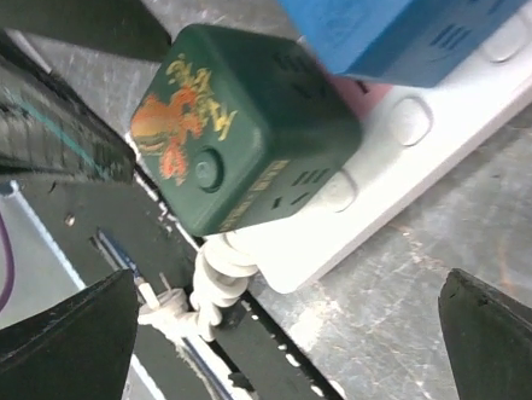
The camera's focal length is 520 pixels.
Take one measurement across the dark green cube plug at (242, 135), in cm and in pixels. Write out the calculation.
Physical size ≈ 7.7 cm
Edges: (174, 42), (297, 209)
Apparent size = √((297 − 174)² + (209 − 42)²) = 207 px
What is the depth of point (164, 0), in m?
0.302
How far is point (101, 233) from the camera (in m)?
0.376
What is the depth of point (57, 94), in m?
0.144
